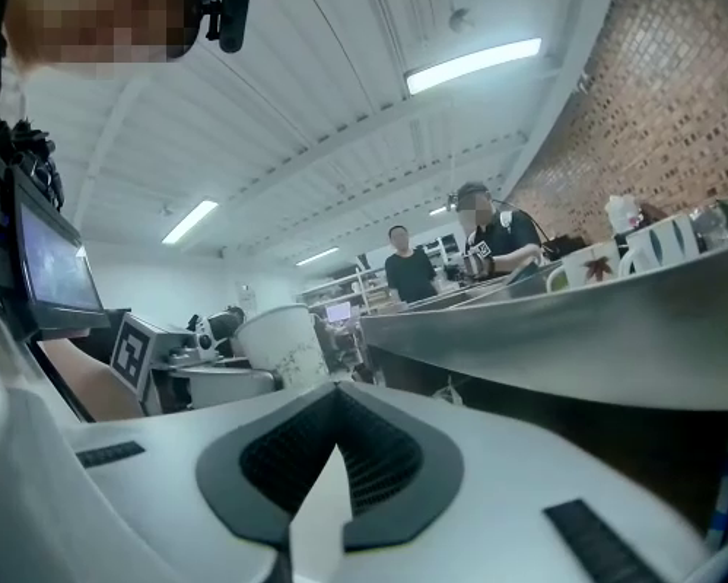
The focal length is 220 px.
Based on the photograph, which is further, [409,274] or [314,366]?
[409,274]

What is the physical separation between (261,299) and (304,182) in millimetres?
2417

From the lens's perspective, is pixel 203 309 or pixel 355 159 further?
pixel 203 309

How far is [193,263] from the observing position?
3.162m

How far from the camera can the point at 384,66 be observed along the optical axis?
123.9 cm

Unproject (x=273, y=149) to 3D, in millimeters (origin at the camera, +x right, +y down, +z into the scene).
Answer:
(-905, -1446, 1848)

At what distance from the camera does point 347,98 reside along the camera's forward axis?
1494mm

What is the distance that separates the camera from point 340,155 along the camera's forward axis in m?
2.228

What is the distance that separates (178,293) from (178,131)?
2.591m

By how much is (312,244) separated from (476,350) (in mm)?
4306

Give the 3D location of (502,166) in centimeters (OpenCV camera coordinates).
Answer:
(241.2, -205.0, 311.2)

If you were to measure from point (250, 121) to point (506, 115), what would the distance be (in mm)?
2949

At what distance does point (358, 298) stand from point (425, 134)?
3015mm

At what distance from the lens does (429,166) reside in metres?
2.873

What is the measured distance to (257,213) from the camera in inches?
115.30

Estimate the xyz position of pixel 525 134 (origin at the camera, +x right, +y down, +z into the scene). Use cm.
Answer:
(238.0, -214.6, 233.4)

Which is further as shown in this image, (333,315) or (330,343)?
(333,315)

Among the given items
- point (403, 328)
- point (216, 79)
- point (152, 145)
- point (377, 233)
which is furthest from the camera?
point (377, 233)

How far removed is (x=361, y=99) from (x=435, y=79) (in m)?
0.725

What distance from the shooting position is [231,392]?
0.151 metres

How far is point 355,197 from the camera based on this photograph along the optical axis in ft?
10.780

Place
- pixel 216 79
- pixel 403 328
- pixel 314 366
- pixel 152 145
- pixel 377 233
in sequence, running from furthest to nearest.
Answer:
pixel 377 233 → pixel 152 145 → pixel 216 79 → pixel 403 328 → pixel 314 366

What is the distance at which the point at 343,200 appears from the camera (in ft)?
10.782
